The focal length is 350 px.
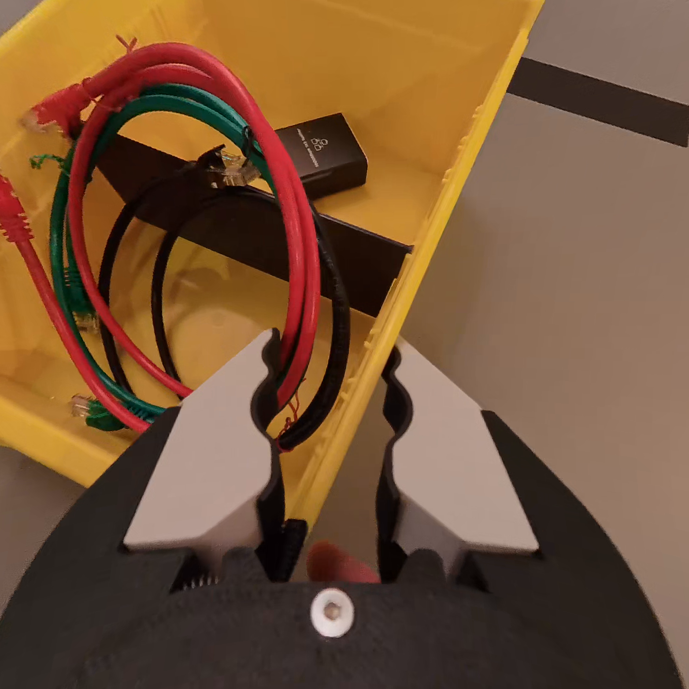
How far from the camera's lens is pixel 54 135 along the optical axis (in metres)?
0.176

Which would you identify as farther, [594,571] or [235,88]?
[235,88]

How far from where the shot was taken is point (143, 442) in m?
0.079

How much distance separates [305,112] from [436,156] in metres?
0.099

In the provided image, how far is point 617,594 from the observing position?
0.179 ft

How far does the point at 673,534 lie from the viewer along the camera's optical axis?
193 millimetres

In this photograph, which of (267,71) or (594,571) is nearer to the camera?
(594,571)

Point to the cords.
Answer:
[302, 239]

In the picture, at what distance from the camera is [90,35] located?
0.182 meters

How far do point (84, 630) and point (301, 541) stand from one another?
6.0cm

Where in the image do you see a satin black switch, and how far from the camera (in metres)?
(322, 157), 0.240 metres

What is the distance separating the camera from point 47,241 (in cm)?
18.6

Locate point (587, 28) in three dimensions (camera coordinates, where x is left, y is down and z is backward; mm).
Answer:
(-218, -283, -351)

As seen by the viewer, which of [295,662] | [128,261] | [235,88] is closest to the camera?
[295,662]

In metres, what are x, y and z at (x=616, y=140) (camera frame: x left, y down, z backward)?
(-0.213, -0.158, -0.301)

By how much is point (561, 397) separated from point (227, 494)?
0.217m

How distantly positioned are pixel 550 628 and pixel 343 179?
253 millimetres

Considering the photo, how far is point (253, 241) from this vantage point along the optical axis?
208mm

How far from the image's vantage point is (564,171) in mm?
287
